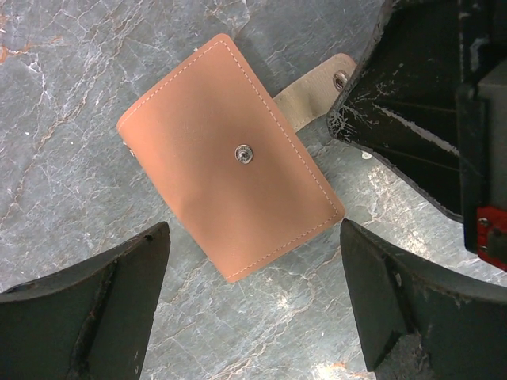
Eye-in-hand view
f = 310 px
[request] What's the pinkish-tan card holder's width (cm)?
[reply] 7.5
[request] In this picture, how far from the camera is the pinkish-tan card holder (cm)?
[reply] 15.3
[request] how long is the thing, the pinkish-tan card holder
Measure in cm.
[reply] 10.5
